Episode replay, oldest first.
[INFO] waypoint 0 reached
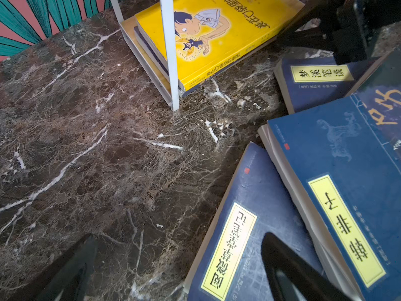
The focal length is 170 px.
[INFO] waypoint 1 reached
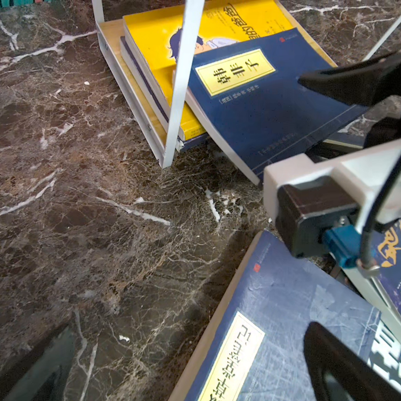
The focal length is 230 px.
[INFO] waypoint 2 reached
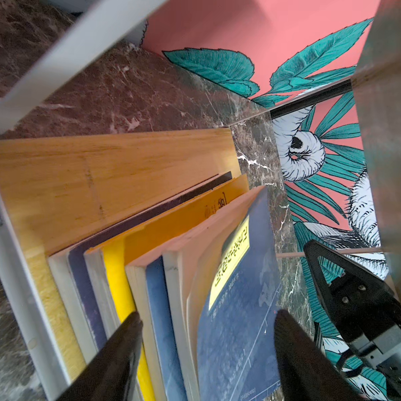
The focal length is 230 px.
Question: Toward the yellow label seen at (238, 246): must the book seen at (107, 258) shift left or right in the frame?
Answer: right

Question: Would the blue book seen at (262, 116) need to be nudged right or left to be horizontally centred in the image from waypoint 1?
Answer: left

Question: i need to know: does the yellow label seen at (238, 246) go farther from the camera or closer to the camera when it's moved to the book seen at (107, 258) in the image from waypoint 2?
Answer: closer

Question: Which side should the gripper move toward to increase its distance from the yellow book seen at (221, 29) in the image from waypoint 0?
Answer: left

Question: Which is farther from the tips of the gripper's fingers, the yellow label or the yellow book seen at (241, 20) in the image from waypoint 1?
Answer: yellow book

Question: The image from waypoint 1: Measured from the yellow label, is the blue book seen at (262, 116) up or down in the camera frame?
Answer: up

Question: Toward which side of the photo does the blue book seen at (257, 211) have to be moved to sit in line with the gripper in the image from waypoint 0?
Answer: left

